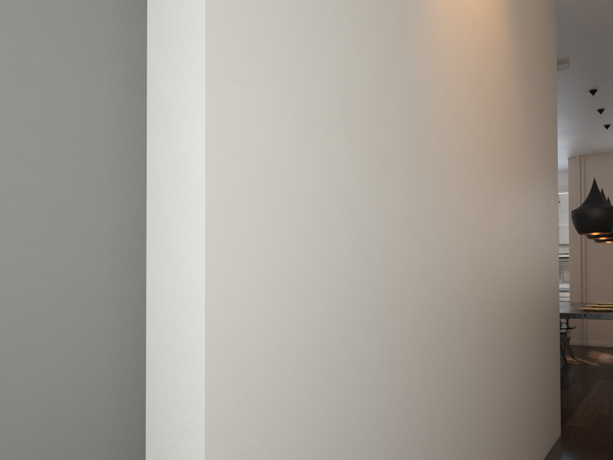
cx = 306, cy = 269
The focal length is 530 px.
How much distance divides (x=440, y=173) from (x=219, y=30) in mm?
966

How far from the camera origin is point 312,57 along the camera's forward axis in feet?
3.42

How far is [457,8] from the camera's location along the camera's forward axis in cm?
177

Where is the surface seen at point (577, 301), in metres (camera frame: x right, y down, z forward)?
(4.02, 0.47, 7.85)

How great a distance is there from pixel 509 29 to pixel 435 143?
3.79 ft

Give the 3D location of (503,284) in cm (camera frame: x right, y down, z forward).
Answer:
(82, 6, 222)

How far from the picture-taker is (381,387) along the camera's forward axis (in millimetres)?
1269

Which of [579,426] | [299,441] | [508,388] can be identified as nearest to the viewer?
[299,441]

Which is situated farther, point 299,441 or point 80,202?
point 80,202

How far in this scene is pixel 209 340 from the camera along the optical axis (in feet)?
2.62

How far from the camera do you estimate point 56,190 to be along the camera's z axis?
166 cm

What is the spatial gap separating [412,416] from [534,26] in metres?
2.39

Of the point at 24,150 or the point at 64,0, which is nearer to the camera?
the point at 24,150

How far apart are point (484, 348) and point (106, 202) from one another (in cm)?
146

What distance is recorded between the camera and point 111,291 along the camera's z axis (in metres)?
1.82

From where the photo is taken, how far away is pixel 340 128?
113cm

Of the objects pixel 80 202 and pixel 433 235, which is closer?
pixel 433 235

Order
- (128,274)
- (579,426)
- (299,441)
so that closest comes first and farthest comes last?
(299,441) < (128,274) < (579,426)

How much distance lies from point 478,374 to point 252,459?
1.26 meters

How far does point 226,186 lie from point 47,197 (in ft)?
3.44

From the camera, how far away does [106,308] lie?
1801mm

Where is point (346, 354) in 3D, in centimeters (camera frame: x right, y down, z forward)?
(9, 18, 114)

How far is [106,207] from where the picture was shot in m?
1.81
